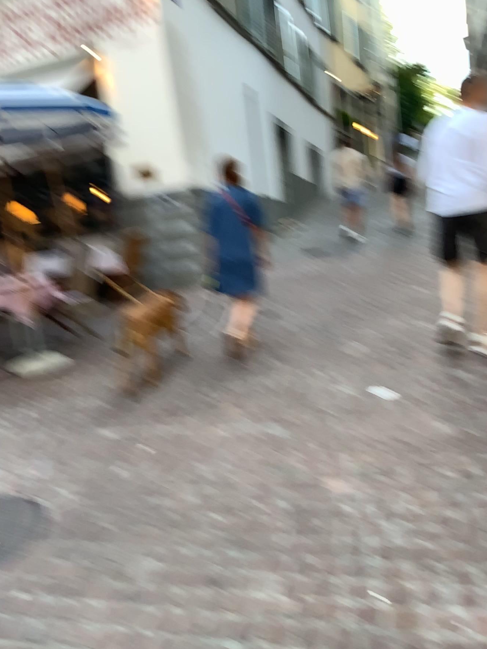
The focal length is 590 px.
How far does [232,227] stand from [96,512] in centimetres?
252

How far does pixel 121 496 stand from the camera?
2762 millimetres

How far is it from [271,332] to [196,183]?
4.54 feet

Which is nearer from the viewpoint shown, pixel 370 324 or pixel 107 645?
pixel 107 645

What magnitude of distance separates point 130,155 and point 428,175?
2.17 m

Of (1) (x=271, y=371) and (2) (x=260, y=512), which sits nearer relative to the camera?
(2) (x=260, y=512)

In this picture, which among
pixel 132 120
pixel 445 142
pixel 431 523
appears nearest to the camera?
pixel 431 523

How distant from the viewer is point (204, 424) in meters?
3.48

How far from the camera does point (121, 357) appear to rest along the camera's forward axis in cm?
410

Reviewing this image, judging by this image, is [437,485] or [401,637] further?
[437,485]

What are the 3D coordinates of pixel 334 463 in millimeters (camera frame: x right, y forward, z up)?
(437, 2839, -664)

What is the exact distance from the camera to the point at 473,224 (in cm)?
399

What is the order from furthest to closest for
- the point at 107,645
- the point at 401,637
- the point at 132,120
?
the point at 132,120
the point at 107,645
the point at 401,637

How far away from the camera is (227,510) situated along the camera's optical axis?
2553 mm

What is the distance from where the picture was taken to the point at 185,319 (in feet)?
16.3

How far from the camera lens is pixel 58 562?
2297 mm

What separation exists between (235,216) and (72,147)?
4.26 ft

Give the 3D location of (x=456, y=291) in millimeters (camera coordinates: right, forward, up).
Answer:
(1462, 4069, 227)

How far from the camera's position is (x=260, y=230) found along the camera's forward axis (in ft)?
15.6

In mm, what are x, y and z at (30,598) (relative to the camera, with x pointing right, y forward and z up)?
(-761, 2101, -978)

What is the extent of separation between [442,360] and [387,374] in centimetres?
41

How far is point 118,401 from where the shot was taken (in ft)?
12.7

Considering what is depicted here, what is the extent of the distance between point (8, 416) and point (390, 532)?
254 cm
